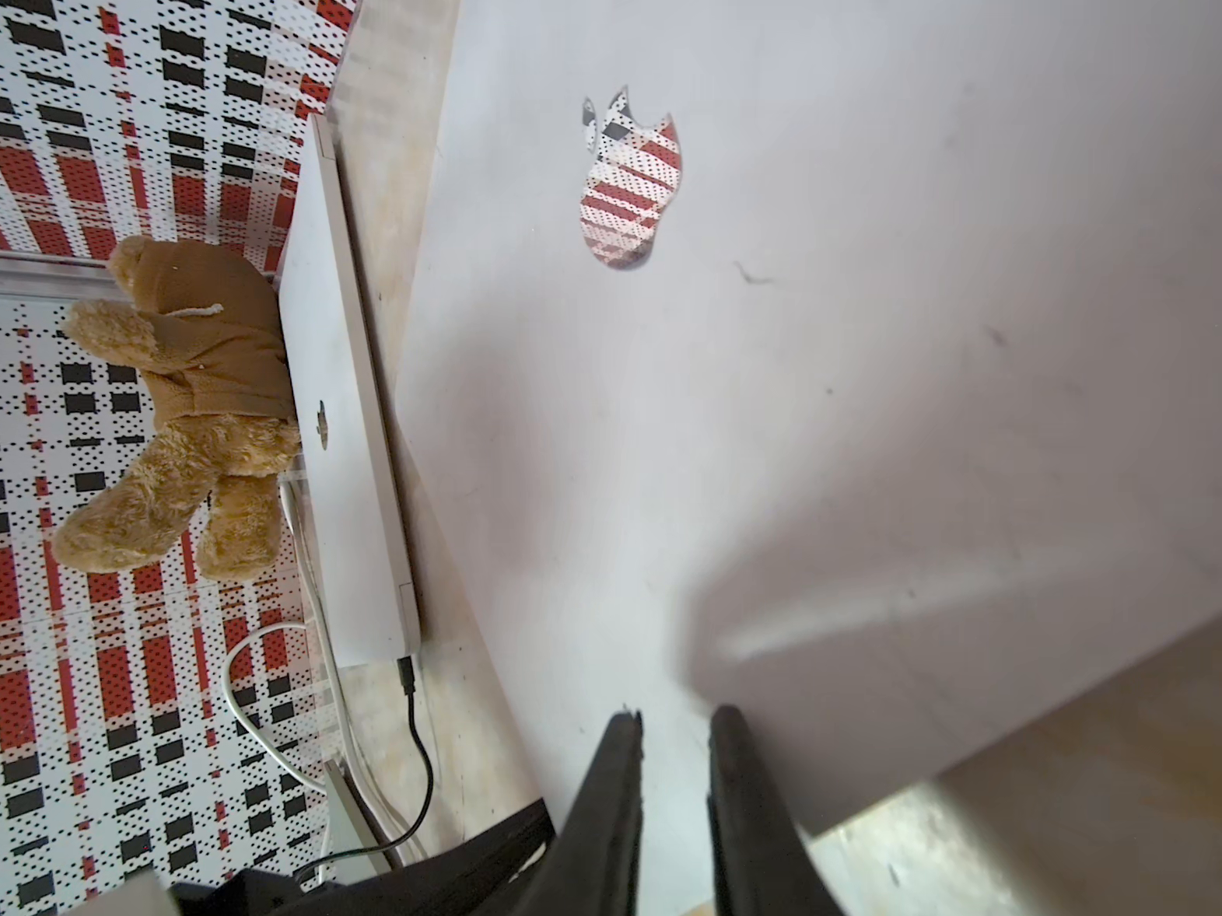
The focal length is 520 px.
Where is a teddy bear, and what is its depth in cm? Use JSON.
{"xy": [195, 332], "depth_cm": 47.0}
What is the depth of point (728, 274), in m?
0.091
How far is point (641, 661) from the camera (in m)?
0.119
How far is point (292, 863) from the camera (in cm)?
66.3
